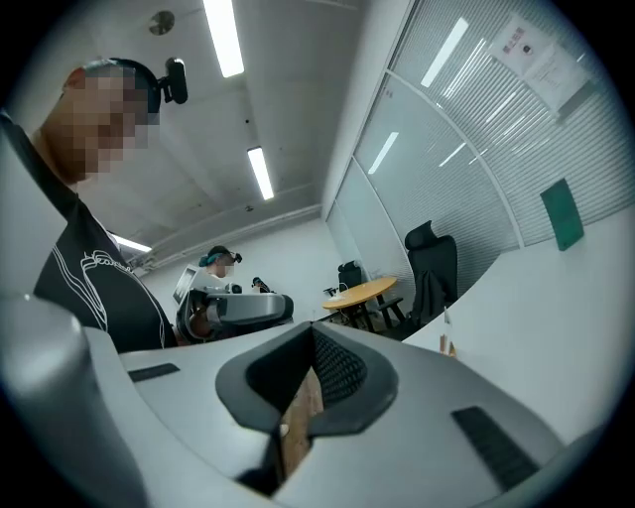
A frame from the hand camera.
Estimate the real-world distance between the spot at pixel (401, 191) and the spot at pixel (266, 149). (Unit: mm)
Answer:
2710
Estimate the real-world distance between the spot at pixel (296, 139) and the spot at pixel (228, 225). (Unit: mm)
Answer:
3101
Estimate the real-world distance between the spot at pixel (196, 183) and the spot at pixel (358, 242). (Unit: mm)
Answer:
3669
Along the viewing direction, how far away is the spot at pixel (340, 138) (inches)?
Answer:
73.5
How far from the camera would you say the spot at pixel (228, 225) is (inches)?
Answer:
163.6
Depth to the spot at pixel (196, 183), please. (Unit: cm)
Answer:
264.9
